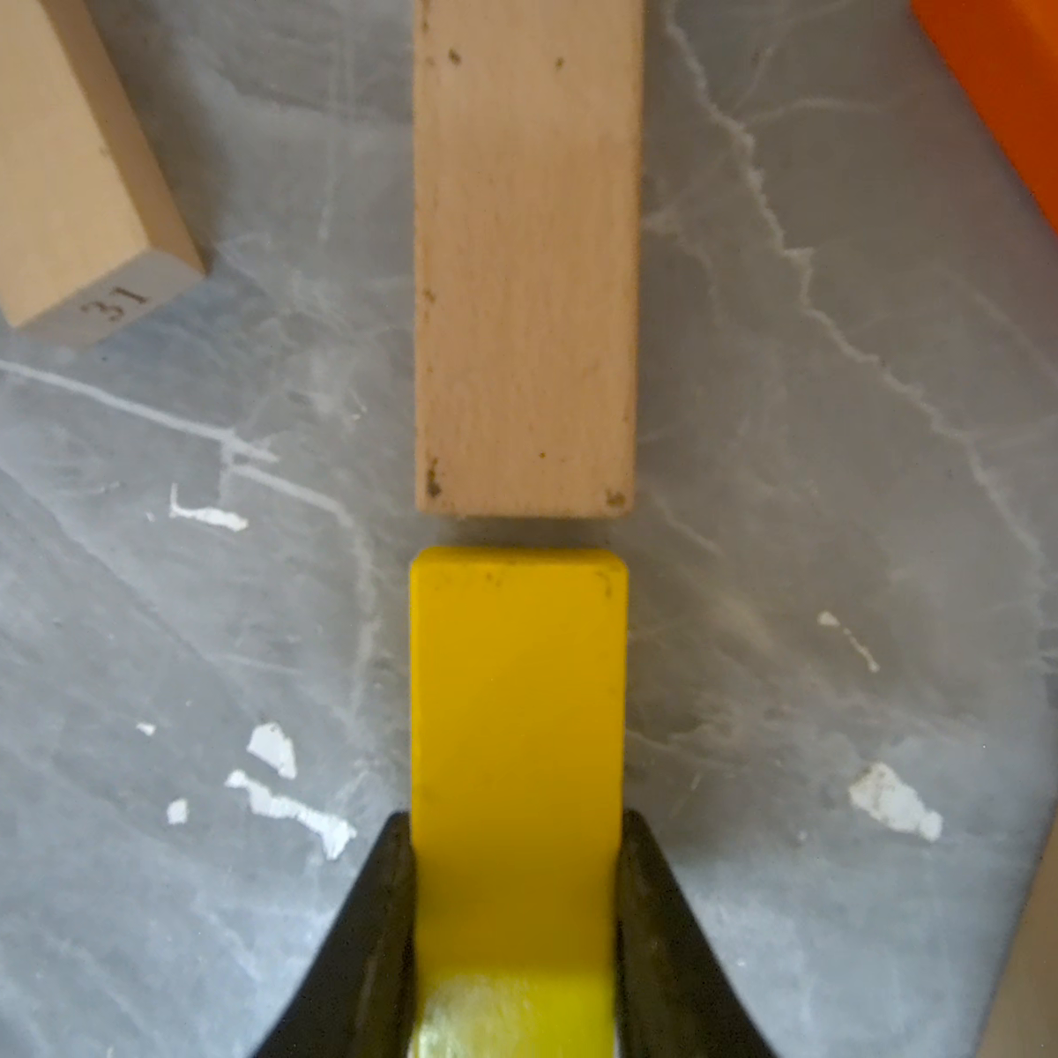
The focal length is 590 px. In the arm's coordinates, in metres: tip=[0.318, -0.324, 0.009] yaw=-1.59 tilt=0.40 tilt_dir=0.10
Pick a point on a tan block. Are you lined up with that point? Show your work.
Tan block: pixel (525, 276)
Where the gripper would land: (502, 846)
Offset right in the image: about 0.003 m
Offset up in the image: about 0.081 m
Image right, in the arm's axes = (cos(yaw), sin(yaw)) = (cos(-1.59), sin(-1.59)) = (-0.019, -1.000)
Image up, in the arm's axes = (-sin(yaw), cos(yaw)) = (1.000, -0.019)
Move = offset right * image right + offset up * image up = 0.003 * (-0.019, -1.000) + 0.081 * (1.000, -0.019) = (0.081, -0.005) m
Target = tip + move = (0.318, -0.324) + (0.081, -0.005) = (0.399, -0.329) m
Distance to move = sqrt(0.081^2 + (-0.005)^2) = 0.081 m
Lined up (within 0.02 m)? 0.081 >= 0.02, so no
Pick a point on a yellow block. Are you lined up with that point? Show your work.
Yellow block: pixel (517, 697)
Where the gripper would land: (502, 846)
Offset right in the image: about 0.002 m
Offset up in the image: about 0.028 m
Image right, in the arm's axes = (cos(yaw), sin(yaw)) = (cos(-1.59), sin(-1.59)) = (-0.019, -1.000)
Image up, in the arm's axes = (-sin(yaw), cos(yaw)) = (1.000, -0.019)
Move = offset right * image right + offset up * image up = 0.002 * (-0.019, -1.000) + 0.028 * (1.000, -0.019) = (0.028, -0.003) m
Target = tip + move = (0.318, -0.324) + (0.028, -0.003) = (0.346, -0.327) m
Distance to move = sqrt(0.028^2 + (-0.003)^2) = 0.028 m
Lined up (within 0.02 m)? 0.028 >= 0.02, so no
